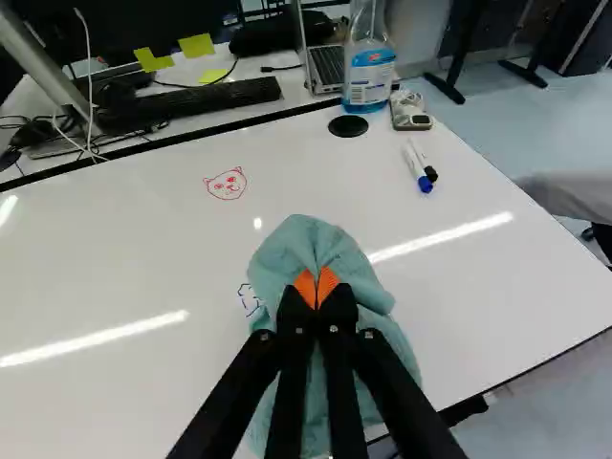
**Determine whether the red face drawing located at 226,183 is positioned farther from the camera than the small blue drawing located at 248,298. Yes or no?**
yes

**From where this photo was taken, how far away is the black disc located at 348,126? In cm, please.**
I'd estimate 50.9 centimeters.

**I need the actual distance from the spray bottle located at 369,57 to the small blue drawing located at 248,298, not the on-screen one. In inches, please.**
I get 19.8 inches.

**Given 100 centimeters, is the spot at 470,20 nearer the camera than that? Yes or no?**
no

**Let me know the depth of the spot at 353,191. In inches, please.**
Around 15.8 inches.

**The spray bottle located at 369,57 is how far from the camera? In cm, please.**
The depth is 44.8 centimeters.

